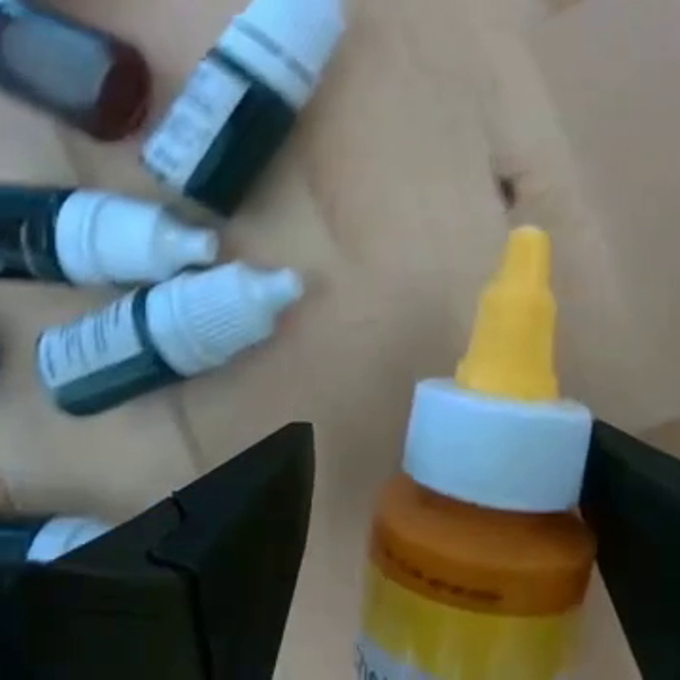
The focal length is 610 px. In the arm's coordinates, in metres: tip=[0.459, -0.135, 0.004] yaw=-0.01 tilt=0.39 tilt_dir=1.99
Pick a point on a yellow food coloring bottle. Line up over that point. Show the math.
Yellow food coloring bottle: at (486, 495)
Where the gripper would land: (447, 452)
Offset right in the image: about 0.007 m
Offset up in the image: about -0.001 m
Image right, in the arm's axes = (cos(yaw), sin(yaw)) = (cos(-0.01), sin(-0.01)) = (1.000, -0.010)
Image up, in the arm's axes = (-sin(yaw), cos(yaw)) = (0.010, 1.000)
Move = offset right * image right + offset up * image up = 0.007 * (1.000, -0.010) + (-0.001) * (0.010, 1.000) = (0.007, -0.001) m
Target = tip + move = (0.459, -0.135) + (0.007, -0.001) = (0.466, -0.136) m
Length of the move = sqrt(0.007^2 + (-0.001)^2) = 0.007 m
Lined up already (within 0.02 m)? 0.007 < 0.02, so yes
